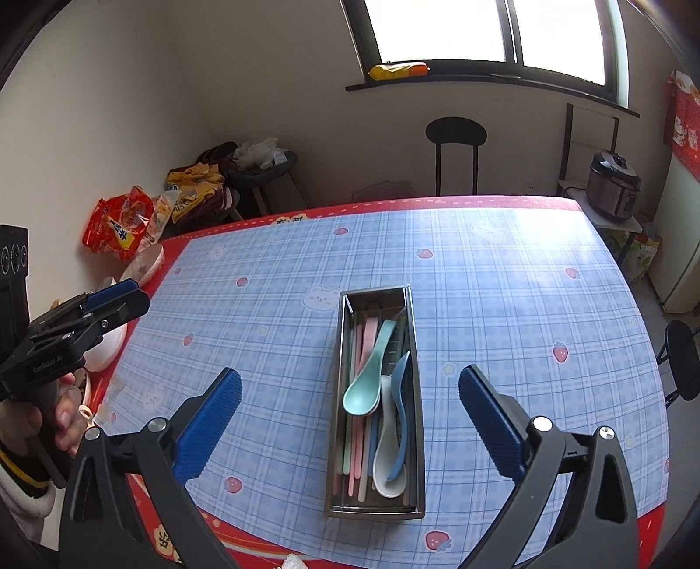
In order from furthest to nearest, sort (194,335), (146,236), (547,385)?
1. (146,236)
2. (194,335)
3. (547,385)

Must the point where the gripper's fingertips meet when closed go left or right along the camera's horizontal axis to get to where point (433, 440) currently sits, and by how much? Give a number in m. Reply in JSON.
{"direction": "right", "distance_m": 0.093}

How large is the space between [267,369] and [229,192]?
33.76 inches

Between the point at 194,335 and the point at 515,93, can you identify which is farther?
the point at 515,93

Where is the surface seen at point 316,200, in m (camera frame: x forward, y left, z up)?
(1.366, 0.170, 0.483)

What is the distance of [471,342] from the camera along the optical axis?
31.9cm

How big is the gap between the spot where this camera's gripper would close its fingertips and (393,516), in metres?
0.184

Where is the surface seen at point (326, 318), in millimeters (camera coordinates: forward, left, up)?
(405, 34, -41)

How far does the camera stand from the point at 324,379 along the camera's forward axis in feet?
1.112

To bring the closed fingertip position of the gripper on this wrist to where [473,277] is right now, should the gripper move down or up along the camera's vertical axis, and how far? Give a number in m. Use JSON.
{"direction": "up", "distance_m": 0.058}

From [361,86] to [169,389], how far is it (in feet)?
3.975

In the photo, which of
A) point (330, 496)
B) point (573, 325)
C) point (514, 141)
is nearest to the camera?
point (330, 496)

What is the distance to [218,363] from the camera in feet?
1.295

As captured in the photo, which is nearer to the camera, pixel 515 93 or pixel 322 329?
pixel 322 329

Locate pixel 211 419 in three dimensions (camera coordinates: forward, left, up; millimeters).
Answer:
(83, 51, -47)

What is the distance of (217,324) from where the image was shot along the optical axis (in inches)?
17.83

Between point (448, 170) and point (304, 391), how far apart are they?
3.796ft

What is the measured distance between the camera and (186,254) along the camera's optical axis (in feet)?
2.165

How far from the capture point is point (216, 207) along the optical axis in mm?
874

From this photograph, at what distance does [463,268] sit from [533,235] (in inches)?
6.89

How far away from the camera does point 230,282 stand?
51.9cm

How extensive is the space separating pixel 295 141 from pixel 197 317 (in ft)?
3.317

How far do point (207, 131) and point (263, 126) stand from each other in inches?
12.96

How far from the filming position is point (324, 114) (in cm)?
101.9

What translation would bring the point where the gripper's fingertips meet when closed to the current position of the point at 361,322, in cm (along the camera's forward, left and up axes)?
(25.1, -1.7, -0.7)

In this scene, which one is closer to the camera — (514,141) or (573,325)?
(573,325)

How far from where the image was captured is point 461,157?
3.392ft
